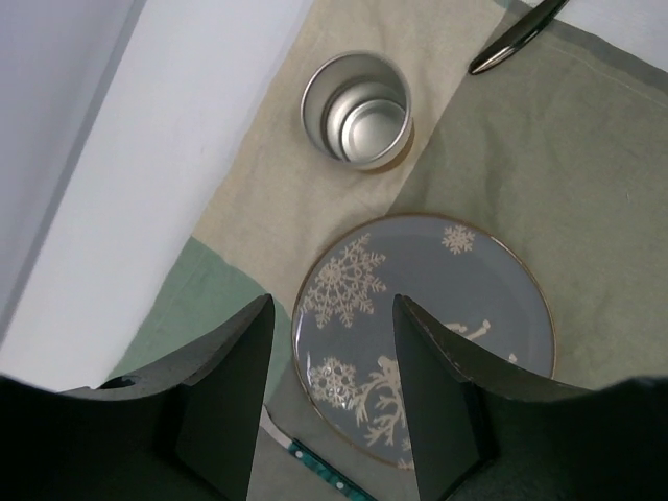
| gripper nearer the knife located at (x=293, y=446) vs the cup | The cup |
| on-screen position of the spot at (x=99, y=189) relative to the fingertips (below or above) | Above |
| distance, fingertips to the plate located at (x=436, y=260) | 20.5 cm |
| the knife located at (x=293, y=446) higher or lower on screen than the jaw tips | Lower |
